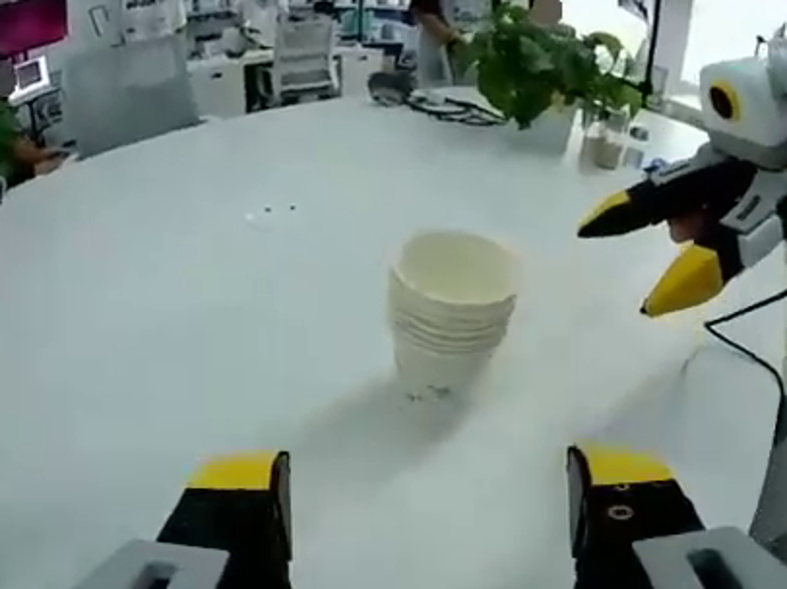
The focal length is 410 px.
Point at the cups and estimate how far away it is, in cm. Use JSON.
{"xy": [452, 310], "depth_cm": 20.5}
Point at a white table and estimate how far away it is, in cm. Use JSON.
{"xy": [144, 322], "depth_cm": 32.1}
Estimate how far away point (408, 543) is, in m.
0.197
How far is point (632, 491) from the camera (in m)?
0.075
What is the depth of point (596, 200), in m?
0.634
